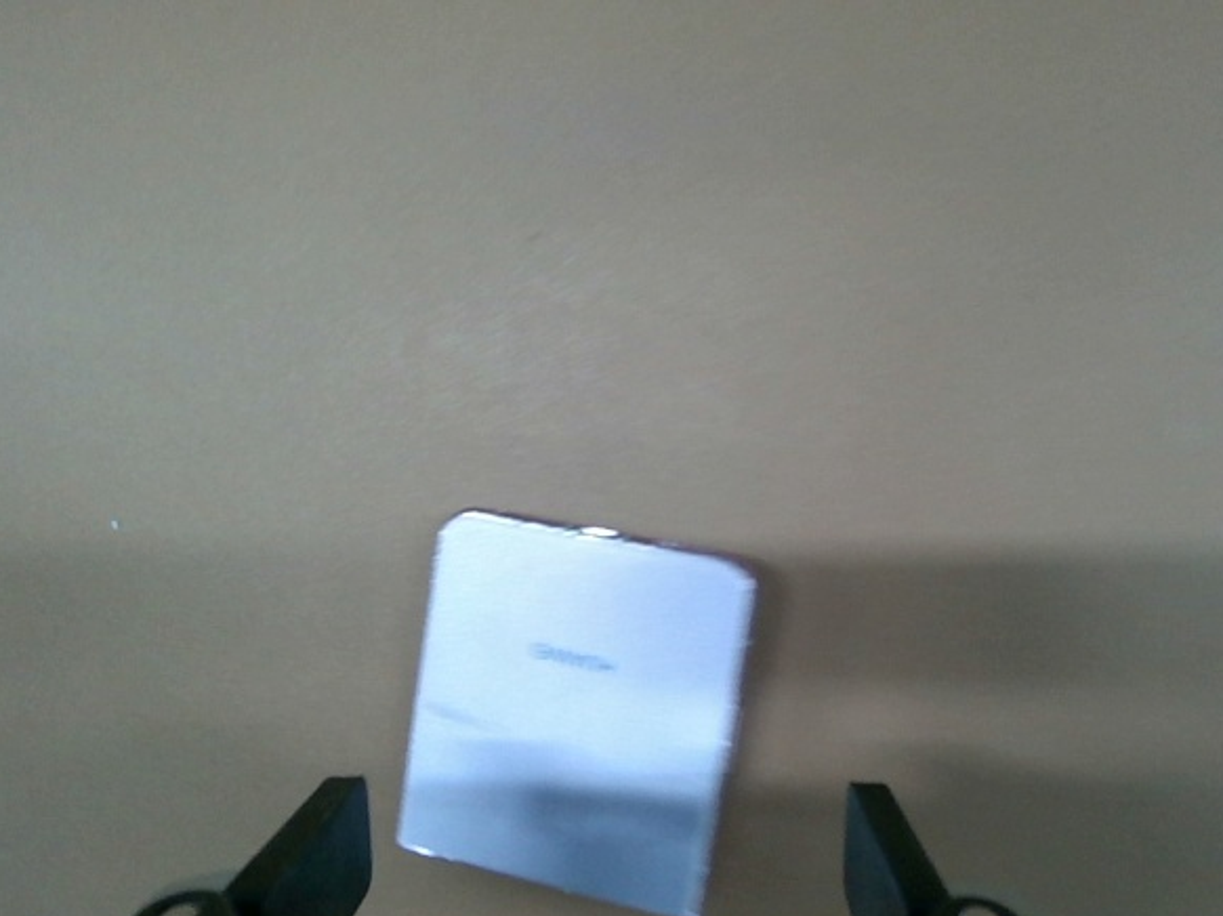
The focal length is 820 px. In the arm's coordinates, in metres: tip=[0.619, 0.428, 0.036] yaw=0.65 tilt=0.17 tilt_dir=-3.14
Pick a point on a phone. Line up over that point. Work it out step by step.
Phone: at (576, 715)
Spot straight below the gripper: (635, 764)
Offset right in the image ≈ -0.014 m
Offset up in the image ≈ 0.012 m
Image right, in the arm's axes = (cos(yaw), sin(yaw)) = (cos(0.65), sin(0.65)) = (0.796, 0.605)
Image up, in the arm's axes = (-sin(yaw), cos(yaw)) = (-0.605, 0.796)
Move = offset right * image right + offset up * image up = -0.014 * (0.796, 0.605) + 0.012 * (-0.605, 0.796) = (-0.018, 0.001) m
Goal = tip + move = (0.619, 0.428) + (-0.018, 0.001) = (0.601, 0.429) m
Length of the move = sqrt((-0.018)^2 + 0.001^2) = 0.018 m
Already lined up (within 0.02 m)? 0.018 < 0.02, so yes
